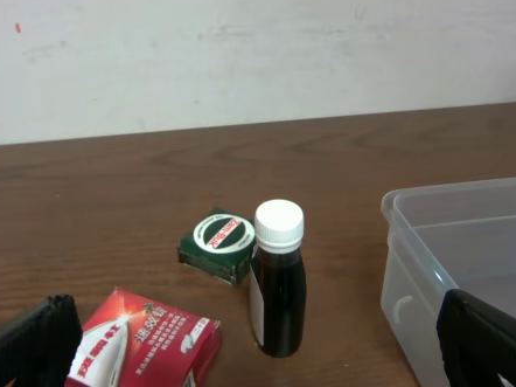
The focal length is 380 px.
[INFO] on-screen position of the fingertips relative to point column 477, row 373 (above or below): above
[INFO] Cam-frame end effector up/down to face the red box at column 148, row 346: down
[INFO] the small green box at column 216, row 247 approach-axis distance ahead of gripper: 20.3 centimeters
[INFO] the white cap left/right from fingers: right by 1.8 centimeters
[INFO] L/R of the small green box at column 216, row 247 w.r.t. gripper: left
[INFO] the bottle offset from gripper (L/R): right by 1.9 centimeters
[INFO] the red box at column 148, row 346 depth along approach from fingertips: 9.7 centimeters
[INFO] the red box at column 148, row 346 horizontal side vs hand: left
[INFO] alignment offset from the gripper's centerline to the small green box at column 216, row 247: left by 2.9 centimeters, down by 13.0 centimeters
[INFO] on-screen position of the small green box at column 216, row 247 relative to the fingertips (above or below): above
